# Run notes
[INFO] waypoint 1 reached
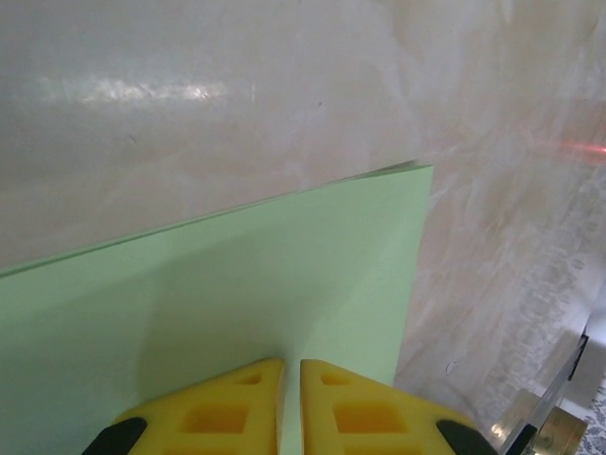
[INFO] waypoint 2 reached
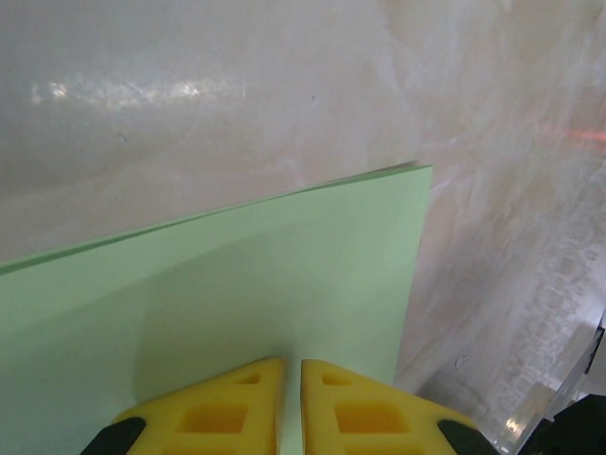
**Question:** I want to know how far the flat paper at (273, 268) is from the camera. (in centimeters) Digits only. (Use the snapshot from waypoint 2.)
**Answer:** 8.1

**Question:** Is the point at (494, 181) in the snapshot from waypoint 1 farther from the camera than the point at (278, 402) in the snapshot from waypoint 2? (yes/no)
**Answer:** yes

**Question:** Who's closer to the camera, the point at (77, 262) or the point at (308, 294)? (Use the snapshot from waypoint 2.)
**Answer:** point at (77, 262)

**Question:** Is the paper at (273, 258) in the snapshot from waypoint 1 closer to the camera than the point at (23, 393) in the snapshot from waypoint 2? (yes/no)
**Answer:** no

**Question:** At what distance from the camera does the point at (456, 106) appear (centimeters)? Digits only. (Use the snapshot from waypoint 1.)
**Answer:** 11.1

